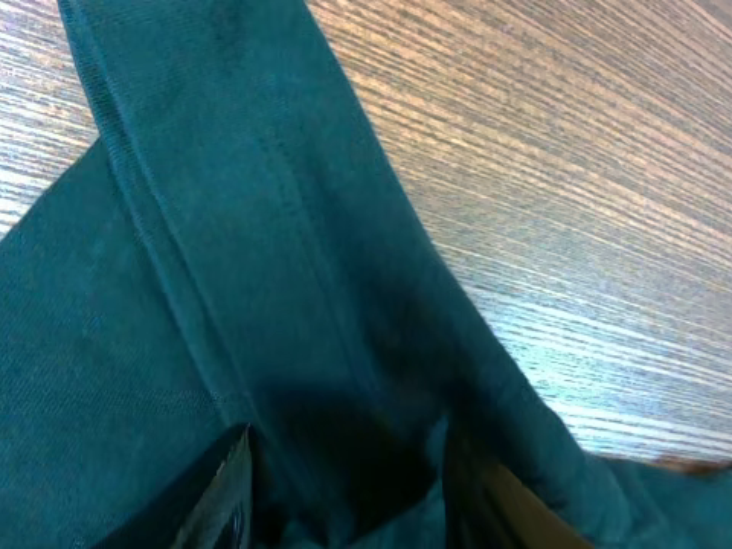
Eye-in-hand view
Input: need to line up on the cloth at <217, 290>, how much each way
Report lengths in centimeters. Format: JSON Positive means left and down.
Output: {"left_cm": 2.6, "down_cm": -2.6}
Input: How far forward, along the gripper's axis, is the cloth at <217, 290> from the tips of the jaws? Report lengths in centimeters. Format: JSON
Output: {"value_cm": 1.7}
